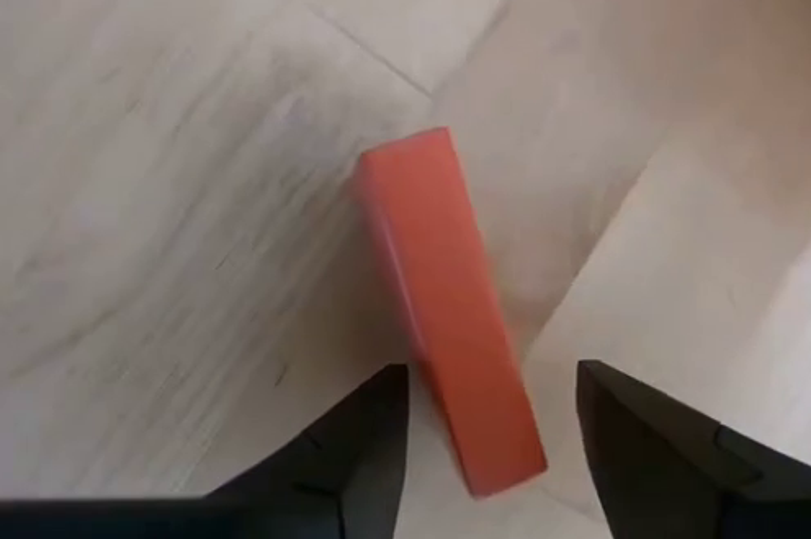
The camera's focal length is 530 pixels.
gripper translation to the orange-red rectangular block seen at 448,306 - 8 mm left, then 23 mm up, then 16 mm back.
